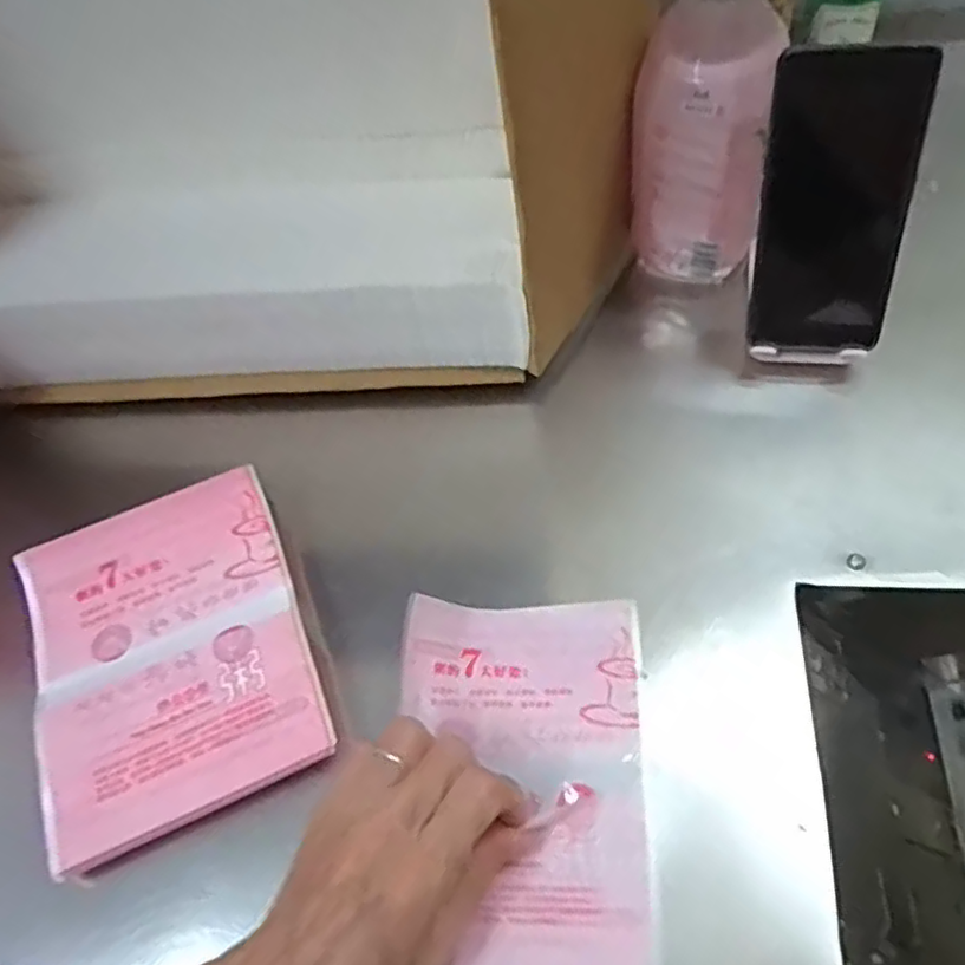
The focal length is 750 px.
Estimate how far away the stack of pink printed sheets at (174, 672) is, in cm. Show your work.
Opposite edges: (34, 749), (310, 640)
Actual span across the view ~ 14.7 cm
Span in the image = sqrt((310 - 34)**2 + (749 - 640)**2) = 297 px
Depth = focal length * actual span / span in the image = 750 * 14.7 / 297 = 37.1 cm
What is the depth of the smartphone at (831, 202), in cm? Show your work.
Opposite edges: (862, 43), (817, 364)
Actual span across the view ~ 17.7 cm
Span in the image = sqrt((862 - 817)**2 + (364 - 43)**2) = 324 px
Depth = focal length * actual span / span in the image = 750 * 17.7 / 324 = 41.0 cm
